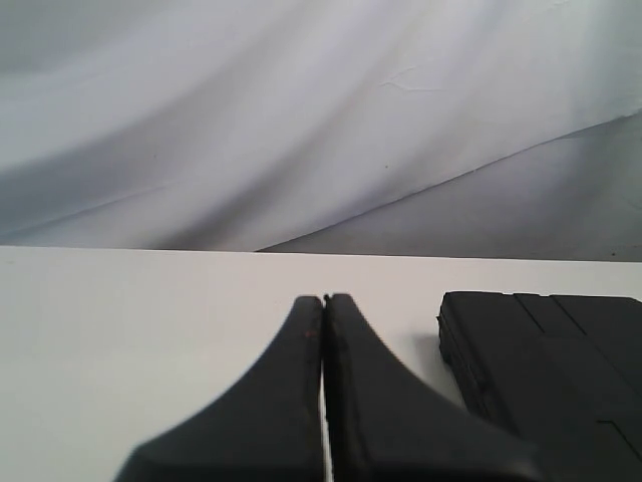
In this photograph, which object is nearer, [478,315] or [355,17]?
[478,315]

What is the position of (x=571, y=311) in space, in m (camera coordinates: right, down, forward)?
(0.244, 0.090, 0.482)

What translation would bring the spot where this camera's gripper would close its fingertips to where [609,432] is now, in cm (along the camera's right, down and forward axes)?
(19.1, 11.0, 21.2)

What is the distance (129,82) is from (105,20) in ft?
0.345

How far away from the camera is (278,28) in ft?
2.820

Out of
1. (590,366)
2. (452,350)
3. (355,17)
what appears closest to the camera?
(590,366)

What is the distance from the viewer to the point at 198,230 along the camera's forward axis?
3.179 feet

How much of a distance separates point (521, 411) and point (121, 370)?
1.132 feet

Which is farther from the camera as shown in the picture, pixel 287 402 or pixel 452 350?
pixel 452 350

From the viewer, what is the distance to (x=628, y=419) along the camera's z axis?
0.343 meters

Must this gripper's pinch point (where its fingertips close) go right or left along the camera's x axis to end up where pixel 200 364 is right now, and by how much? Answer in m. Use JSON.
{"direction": "left", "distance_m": 0.116}

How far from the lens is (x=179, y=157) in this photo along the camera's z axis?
3.003 ft

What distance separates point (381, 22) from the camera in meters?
0.869

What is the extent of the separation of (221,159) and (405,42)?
395mm

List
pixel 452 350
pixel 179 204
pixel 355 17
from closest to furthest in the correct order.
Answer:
pixel 452 350
pixel 355 17
pixel 179 204

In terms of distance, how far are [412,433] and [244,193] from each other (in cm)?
90.5

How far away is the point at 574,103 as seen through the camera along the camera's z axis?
934 millimetres

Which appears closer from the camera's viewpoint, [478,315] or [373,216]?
[478,315]

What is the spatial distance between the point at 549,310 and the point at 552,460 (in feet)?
0.656

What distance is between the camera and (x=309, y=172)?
3.098ft

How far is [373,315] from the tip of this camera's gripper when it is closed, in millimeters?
458

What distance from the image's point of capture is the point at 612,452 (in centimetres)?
31.4

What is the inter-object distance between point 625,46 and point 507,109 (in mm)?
229

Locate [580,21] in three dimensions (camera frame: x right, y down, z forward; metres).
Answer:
(0.464, -0.351, 0.888)

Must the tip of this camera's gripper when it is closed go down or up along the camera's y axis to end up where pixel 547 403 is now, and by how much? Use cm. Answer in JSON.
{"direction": "down", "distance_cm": 10.0}

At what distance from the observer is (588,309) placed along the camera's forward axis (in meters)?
0.487

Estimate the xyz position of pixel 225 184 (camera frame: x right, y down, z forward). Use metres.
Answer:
(-0.179, -0.066, 0.939)
